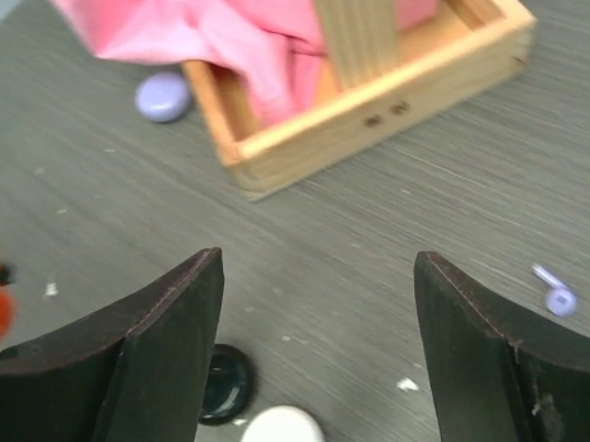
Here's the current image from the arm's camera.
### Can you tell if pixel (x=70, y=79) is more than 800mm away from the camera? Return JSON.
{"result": false}

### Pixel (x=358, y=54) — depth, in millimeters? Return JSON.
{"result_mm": 313}

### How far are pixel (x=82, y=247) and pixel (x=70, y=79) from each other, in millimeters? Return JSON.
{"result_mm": 192}

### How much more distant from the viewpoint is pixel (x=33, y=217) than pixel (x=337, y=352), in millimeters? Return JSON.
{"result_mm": 116}

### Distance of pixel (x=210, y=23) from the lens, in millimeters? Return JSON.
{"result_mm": 388}

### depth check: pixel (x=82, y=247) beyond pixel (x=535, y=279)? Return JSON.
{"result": true}

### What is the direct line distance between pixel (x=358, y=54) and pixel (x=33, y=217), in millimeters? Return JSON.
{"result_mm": 306}

